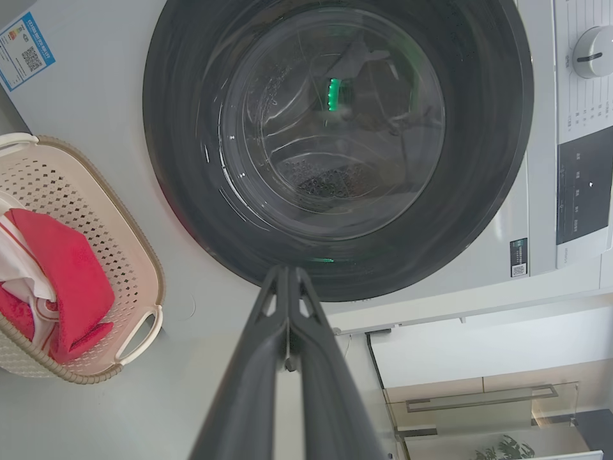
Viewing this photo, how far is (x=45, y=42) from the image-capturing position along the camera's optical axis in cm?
34.5

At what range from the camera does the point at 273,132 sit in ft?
1.298

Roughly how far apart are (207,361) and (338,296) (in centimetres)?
43.4

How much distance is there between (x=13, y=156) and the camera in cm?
31.1

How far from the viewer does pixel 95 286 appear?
354 mm

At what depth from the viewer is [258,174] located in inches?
15.99

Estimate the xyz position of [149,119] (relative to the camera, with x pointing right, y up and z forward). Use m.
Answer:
(-0.179, 0.126, 0.353)

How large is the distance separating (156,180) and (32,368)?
0.804 ft

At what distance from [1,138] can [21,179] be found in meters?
0.079

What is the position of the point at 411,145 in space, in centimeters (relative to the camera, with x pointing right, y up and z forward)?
(12.3, 9.9, 37.5)

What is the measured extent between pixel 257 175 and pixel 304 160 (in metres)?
0.064

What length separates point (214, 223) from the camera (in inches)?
15.63

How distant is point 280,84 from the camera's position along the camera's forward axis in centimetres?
36.5

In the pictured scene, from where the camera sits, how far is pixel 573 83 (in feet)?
1.035

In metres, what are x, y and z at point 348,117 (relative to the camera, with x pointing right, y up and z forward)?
(0.050, 0.135, 0.382)

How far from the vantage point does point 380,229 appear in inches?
16.15

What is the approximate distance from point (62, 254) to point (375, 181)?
368mm

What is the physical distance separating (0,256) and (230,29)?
0.314 m
